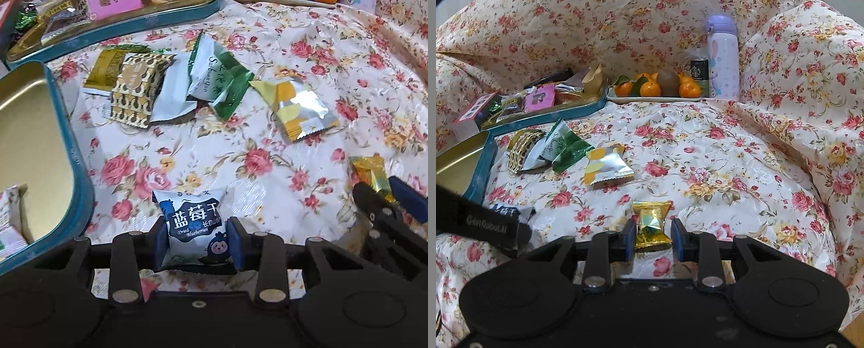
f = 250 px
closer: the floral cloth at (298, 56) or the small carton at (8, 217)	the small carton
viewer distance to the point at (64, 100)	8.6 in
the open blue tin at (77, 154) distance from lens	6.8 in
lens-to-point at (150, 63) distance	7.4 in
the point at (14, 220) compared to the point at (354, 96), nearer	the point at (14, 220)
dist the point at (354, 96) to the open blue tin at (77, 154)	10.4 in
